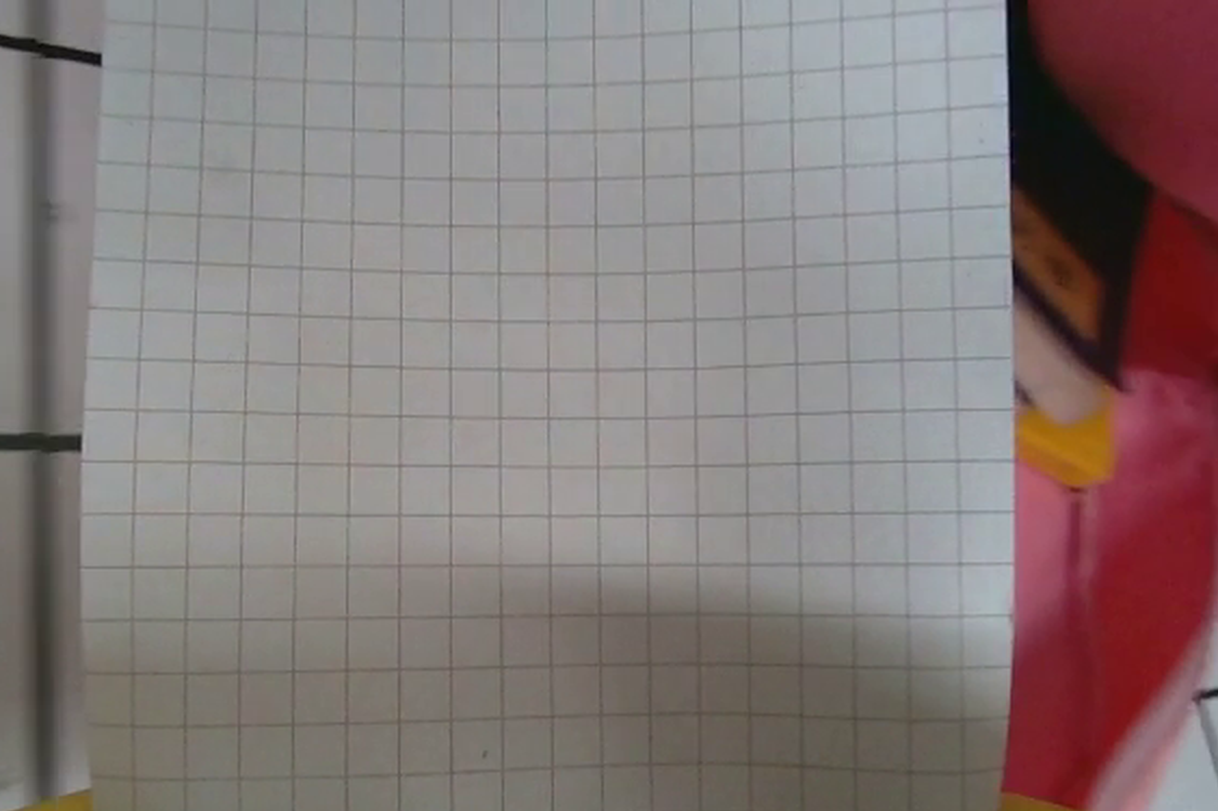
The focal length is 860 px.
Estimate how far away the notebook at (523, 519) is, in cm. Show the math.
Physical size: about 8.0 cm
Edge pixels: (83, 519), (1011, 519)
Apparent size = 1011 - 83 = 928 px
Distance = focal length * physical size / apparent size = 860 * 8.0 / 928 = 7.4 cm
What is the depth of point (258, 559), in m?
0.074
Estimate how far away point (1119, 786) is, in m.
0.279
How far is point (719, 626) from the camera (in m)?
0.074
